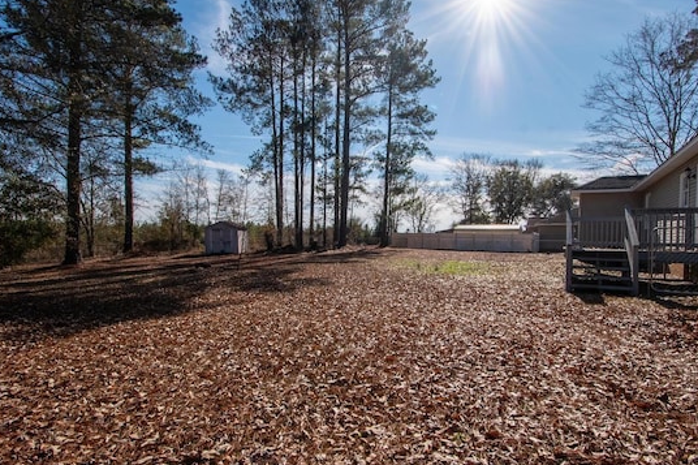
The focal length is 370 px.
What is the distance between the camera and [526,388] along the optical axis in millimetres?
3018

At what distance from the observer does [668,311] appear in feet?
17.2

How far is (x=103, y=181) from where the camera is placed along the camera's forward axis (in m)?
9.67

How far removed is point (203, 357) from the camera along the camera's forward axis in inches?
159

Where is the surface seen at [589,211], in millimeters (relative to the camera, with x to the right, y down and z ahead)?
(11073, -968, 16457)

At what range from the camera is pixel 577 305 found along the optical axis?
5.89m

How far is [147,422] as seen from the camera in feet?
9.09

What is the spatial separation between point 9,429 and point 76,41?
729 cm

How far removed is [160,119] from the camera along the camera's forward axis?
389 inches

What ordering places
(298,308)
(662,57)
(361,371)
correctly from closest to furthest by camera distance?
(361,371) → (298,308) → (662,57)

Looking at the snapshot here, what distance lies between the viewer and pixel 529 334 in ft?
14.6

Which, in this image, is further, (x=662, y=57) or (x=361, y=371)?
(x=662, y=57)

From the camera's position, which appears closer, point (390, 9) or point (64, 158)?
point (64, 158)

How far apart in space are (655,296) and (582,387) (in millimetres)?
4831

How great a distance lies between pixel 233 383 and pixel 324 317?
90.0 inches

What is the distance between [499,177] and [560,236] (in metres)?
15.1

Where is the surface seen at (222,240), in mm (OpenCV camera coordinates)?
(-6667, 395, 19915)

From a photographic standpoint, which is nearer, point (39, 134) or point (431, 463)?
point (431, 463)

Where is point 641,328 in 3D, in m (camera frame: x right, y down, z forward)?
(3.70, 1.21, 4.51)

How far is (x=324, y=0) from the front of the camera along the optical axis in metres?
16.5

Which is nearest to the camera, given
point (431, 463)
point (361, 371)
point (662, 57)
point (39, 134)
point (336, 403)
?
point (431, 463)

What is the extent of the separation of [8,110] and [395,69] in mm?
14905

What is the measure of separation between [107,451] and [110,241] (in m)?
20.1
